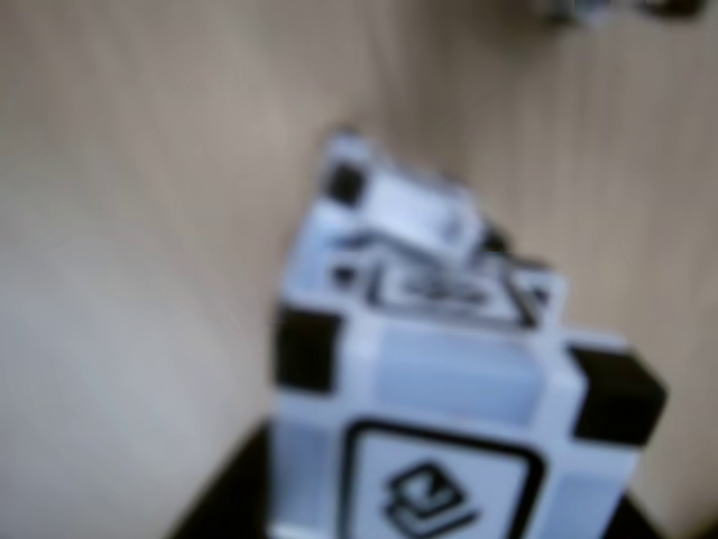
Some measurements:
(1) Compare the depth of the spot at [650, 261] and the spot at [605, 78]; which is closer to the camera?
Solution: the spot at [605, 78]
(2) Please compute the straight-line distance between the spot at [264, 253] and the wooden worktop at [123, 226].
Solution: 6.5 centimetres
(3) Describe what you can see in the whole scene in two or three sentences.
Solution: A pale blue-white, block-shaped object with black corners and black-outlined symbols fills the lower middle of the view, with a smaller white and black part beyond it. Behind it is a plain beige surface with a faint wood-like grain. Part of another small, dark and light object shows at the top edge.
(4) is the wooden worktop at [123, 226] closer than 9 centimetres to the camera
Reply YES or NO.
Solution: NO
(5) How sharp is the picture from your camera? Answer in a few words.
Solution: Quite blurry and out of focus.
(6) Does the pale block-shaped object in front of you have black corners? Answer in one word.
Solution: Yes
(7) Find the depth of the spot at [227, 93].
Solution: 10.8 centimetres
